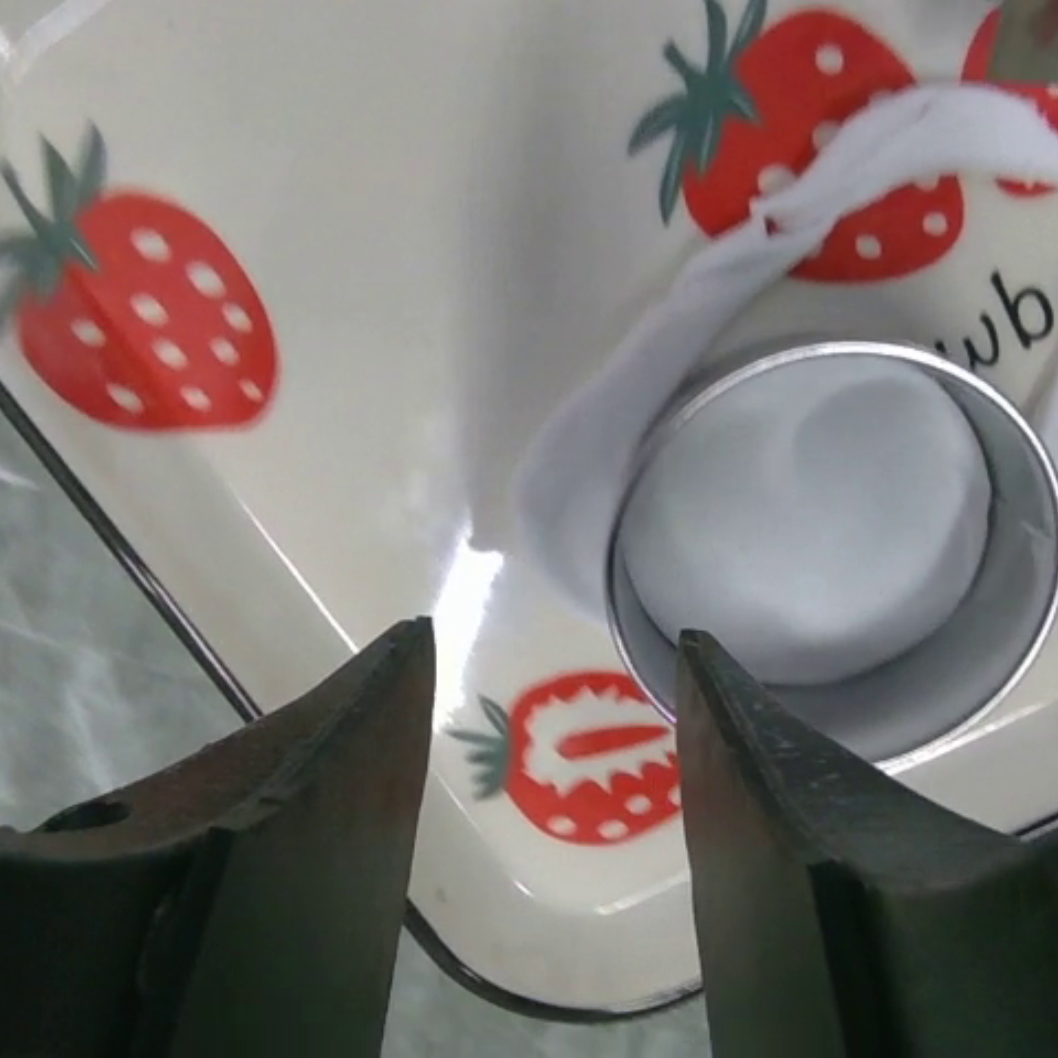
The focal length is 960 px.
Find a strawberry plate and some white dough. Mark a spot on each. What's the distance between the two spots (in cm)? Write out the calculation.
Strawberry plate: at (283, 232), depth ≈ 18.7 cm
White dough: at (801, 541), depth ≈ 19.7 cm
Offset across the image ≈ 12.1 cm
Depth offset = 19.7 - 18.7 = 1.0 cm
Distance = √(offset across the image² + depth offset²) = √(12.1² + 1.0²) = 12.1 cm
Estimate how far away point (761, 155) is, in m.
0.179
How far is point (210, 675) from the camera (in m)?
0.222
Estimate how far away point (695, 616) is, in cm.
20.6
